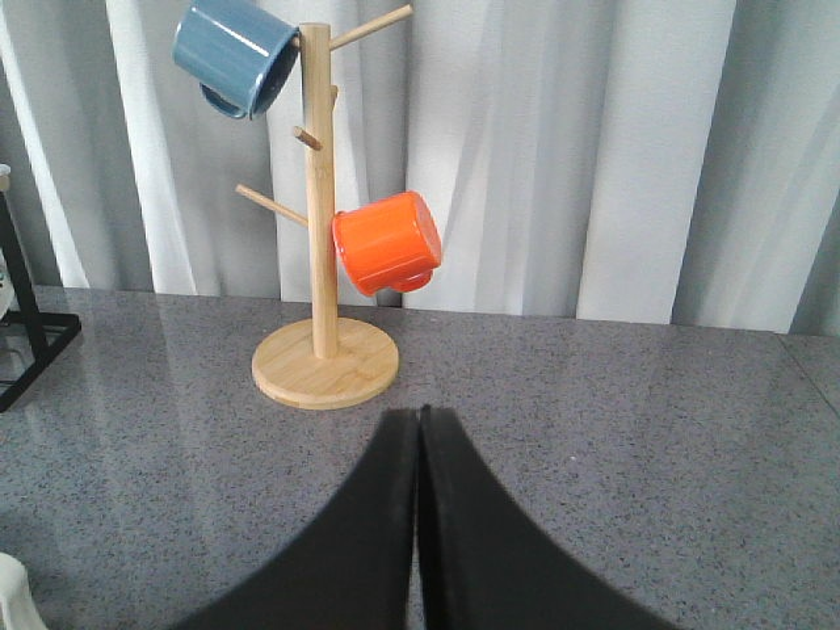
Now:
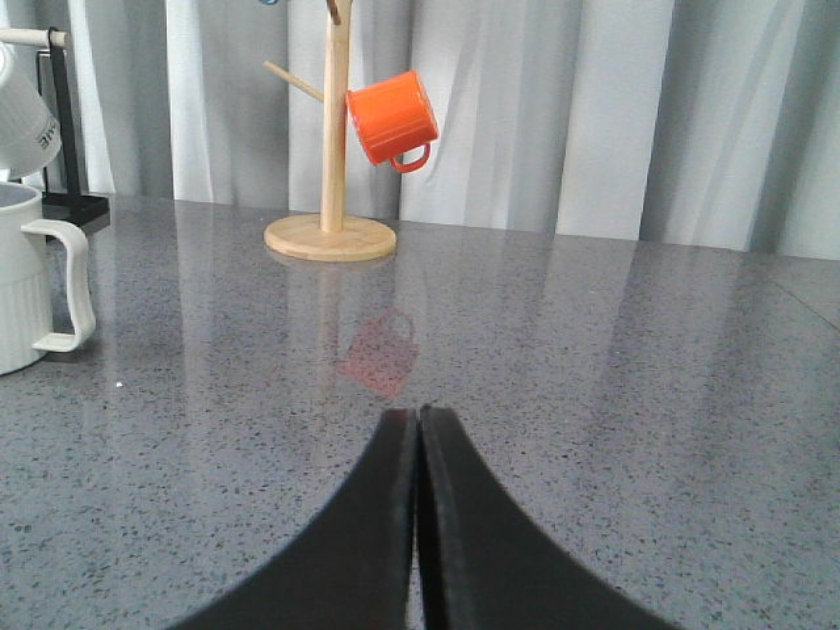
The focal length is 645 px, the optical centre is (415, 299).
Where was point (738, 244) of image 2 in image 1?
[783, 324]
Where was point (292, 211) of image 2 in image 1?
[283, 305]
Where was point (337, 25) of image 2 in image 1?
[318, 151]
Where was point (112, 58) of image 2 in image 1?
[68, 149]
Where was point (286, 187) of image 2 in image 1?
[276, 271]
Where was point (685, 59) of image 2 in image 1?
[729, 132]
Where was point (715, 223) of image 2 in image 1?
[759, 302]
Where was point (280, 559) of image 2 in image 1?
on the gripper
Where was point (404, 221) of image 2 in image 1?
[408, 309]
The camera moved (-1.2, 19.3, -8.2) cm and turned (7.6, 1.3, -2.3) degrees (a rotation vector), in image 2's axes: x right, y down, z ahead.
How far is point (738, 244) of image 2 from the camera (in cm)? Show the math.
Match in image 1: (783, 324)
Lens distortion: small
Without the rotation = (783, 324) rotated by (-7.6, -1.3, 2.3) degrees = (766, 424)
Disparity in y = 424 - 244 = 180 px
Pixels from centre = 424 - 299 = 125 px
Depth = (focal length × move down - pixels from centre × move ahead) / disparity = (645 × 19.3 - 125 × (-8.2)) / 180 = (12448.5 - (-1025)) / 180 = 13473.5 / 180 = 74.9 cm
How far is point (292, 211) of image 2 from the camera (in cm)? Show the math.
Match in image 1: (283, 305)
Lens distortion: small
Without the rotation = (283, 305) rotated by (-7.6, -1.3, 2.3) degrees = (264, 386)
Disparity in y = 386 - 211 = 175 px
Pixels from centre = 386 - 299 = 87 px
Depth = (focal length × move down - pixels from centre × move ahead) / disparity = (645 × 19.3 - 87 × (-8.2)) / 175 = (12448.5 - (-713.4)) / 175 = 13161.9 / 175 = 75.2 cm
